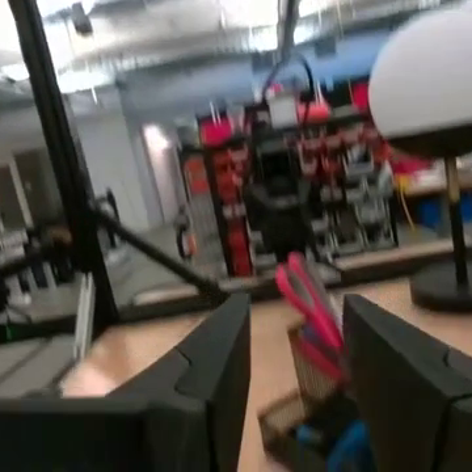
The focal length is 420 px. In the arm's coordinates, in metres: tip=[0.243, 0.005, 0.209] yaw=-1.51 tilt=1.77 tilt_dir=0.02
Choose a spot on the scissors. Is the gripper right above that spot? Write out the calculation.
Scissors: at (302, 290)
Where the gripper would land: below the picture
Error right in the picture ≈ 0.022 m
Error up in the picture ≈ 0.273 m
Picture right, in the arm's axes = (cos(yaw), sin(yaw)) = (cos(-1.51), sin(-1.51)) = (0.061, -0.998)
Picture up, in the arm's axes = (-sin(yaw), cos(yaw)) = (0.998, 0.061)
Move = error right * picture right + error up * picture up = 0.022 * (0.061, -0.998) + 0.273 * (0.998, 0.061) = (0.274, -0.005) m
New position = tip + move = (0.243, 0.005) + (0.274, -0.005) = (0.517, 0.000) m
Distance to move = sqrt(0.274^2 + (-0.005)^2) = 0.274 m
Lined up (within 0.02 m)? 0.274 >= 0.02, so no
